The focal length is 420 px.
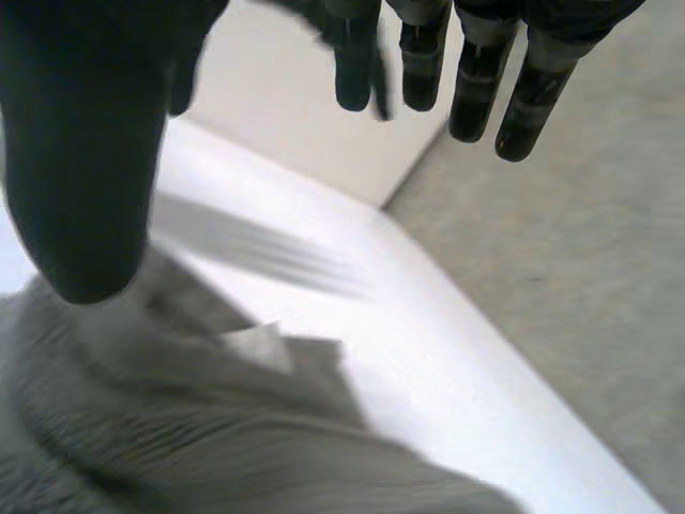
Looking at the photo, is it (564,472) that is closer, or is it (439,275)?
(564,472)

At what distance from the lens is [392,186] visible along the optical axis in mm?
894

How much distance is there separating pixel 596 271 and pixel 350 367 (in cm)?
44.7

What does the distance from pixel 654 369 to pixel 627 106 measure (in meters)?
0.38

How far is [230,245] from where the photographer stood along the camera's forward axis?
374 mm

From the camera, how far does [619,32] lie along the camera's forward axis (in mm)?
650

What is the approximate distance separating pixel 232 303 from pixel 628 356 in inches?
20.42

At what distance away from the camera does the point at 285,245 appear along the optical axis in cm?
44.6

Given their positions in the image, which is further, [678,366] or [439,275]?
[439,275]

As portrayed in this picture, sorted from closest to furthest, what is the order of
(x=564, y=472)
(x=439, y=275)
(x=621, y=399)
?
(x=564, y=472) < (x=621, y=399) < (x=439, y=275)

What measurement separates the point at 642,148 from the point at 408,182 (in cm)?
42.2

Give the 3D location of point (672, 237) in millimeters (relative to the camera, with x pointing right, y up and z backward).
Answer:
(429, 21, -537)

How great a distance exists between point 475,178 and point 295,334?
58.0 cm

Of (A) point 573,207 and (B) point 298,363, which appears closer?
(B) point 298,363

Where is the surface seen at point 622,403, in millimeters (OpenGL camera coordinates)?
(362, -191, -533)

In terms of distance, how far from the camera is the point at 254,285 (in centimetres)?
34.2

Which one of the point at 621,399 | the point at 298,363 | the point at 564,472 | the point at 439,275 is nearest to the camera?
the point at 298,363

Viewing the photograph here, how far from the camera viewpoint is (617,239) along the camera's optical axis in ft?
1.91

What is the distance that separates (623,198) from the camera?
589 millimetres

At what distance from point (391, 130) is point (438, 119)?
108mm

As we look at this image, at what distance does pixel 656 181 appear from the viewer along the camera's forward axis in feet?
1.85

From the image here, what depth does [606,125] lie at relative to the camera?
24.81 inches

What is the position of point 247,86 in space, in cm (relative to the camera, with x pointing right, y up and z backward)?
(-13.9, 25.5, -64.0)
